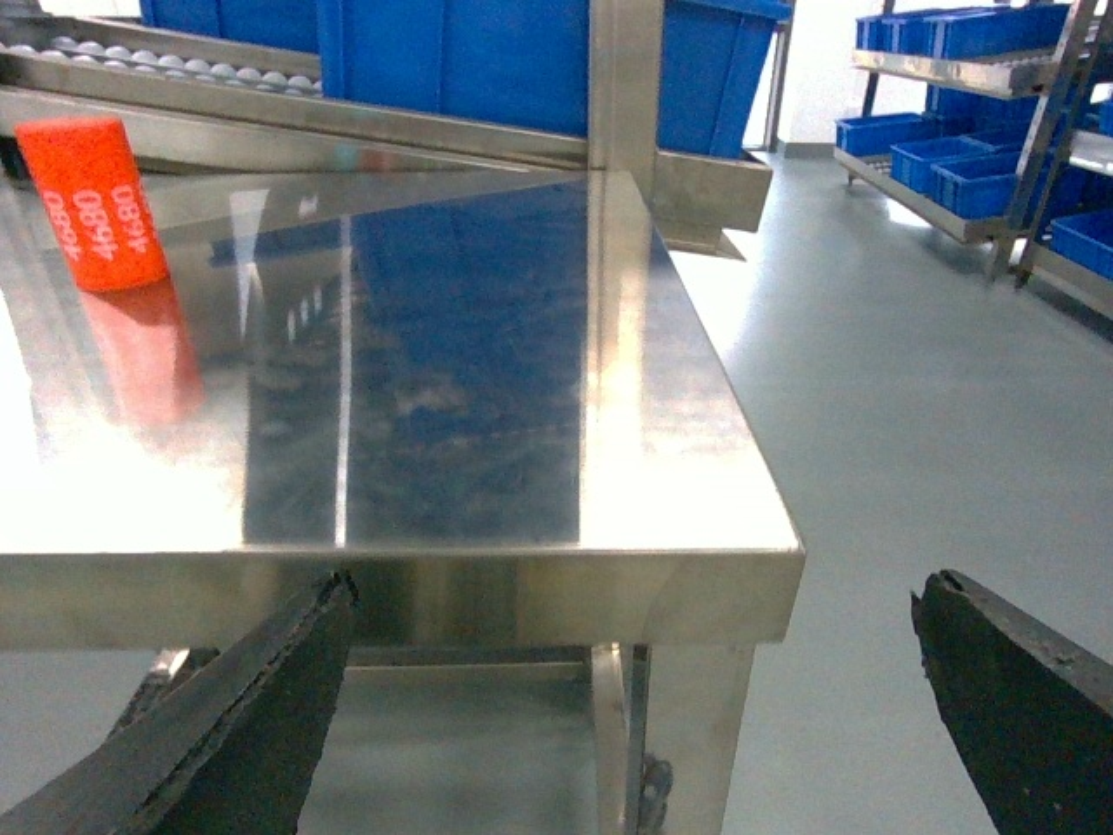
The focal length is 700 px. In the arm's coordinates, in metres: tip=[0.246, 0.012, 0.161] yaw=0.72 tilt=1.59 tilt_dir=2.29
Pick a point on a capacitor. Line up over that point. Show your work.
Capacitor: at (93, 200)
Spot straight below the gripper: (617, 826)
Offset right in the picture ≈ -0.262 m
Offset up in the picture ≈ 0.288 m
Picture right, in the arm's axes = (cos(yaw), sin(yaw)) = (cos(0.72), sin(0.72)) = (0.752, 0.659)
Picture up, in the arm's axes = (-sin(yaw), cos(yaw)) = (-0.659, 0.752)
Move = offset right × picture right + offset up × picture up = -0.262 × (0.752, 0.659) + 0.288 × (-0.659, 0.752) = (-0.387, 0.044) m
Goal = tip + move = (0.246, 0.012) + (-0.387, 0.044) = (-0.141, 0.056) m
Length of the move = √((-0.387)² + 0.044²) = 0.389 m
Lined up to begin with (within 0.02 m)? 0.389 ≥ 0.02, so no
